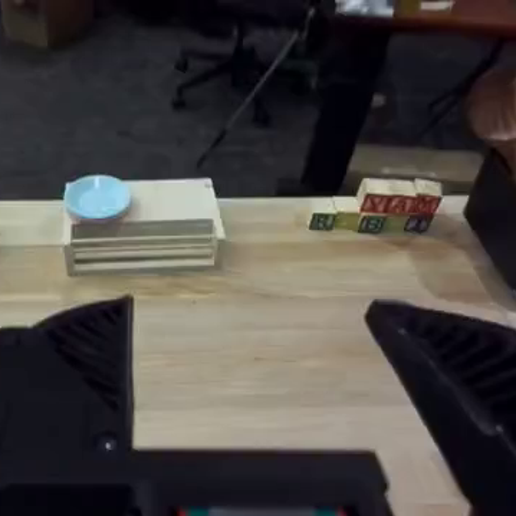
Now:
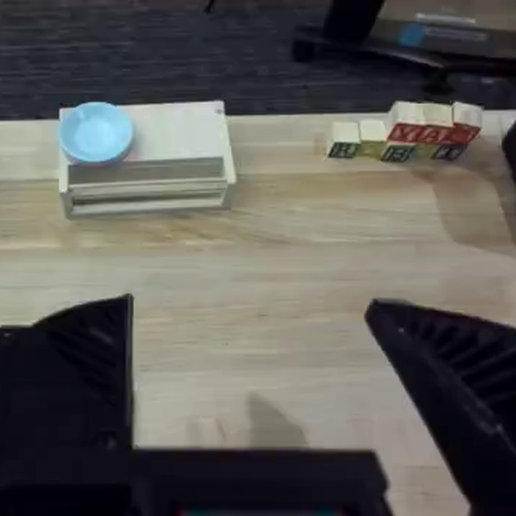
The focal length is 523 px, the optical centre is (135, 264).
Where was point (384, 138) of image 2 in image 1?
[357, 210]
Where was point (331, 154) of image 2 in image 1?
[311, 226]
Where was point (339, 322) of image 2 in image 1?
[334, 365]
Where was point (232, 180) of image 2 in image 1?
[221, 236]
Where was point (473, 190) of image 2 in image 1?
[445, 255]
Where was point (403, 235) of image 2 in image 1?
[386, 291]
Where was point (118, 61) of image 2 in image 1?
hidden
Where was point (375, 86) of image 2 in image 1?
hidden
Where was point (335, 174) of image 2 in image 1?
[317, 242]
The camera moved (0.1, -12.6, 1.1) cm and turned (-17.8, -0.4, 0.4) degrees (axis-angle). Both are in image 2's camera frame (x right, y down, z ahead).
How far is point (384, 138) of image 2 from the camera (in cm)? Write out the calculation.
Match in image 1: (357, 210)
Lens distortion: small
With the camera's turn undone = (357, 210) rotated by (17.8, 0.4, -0.4) degrees = (380, 32)
Disparity in y = 32 - 138 = -106 px
Pixels from centre = 32 - 264 = -232 px
Depth = (focal length * move down - pixels from centre * move ahead) / disparity = (523 * (-12.6) - (-232) * 1.1) / (-106) = (-6589.8 - (-255.2)) / (-106) = -6334.6 / (-106) = 59.8 cm
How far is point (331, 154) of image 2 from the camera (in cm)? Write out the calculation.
Match in image 1: (311, 226)
Lens distortion: small
With the camera's turn undone = (311, 226) rotated by (17.8, 0.4, -0.4) degrees = (328, 51)
Disparity in y = 51 - 154 = -103 px
Pixels from centre = 51 - 264 = -213 px
Depth = (focal length * move down - pixels from centre * move ahead) / disparity = (523 * (-12.6) - (-213) * 1.1) / (-103) = (-6589.8 - (-234.3)) / (-103) = -6355.5 / (-103) = 61.7 cm
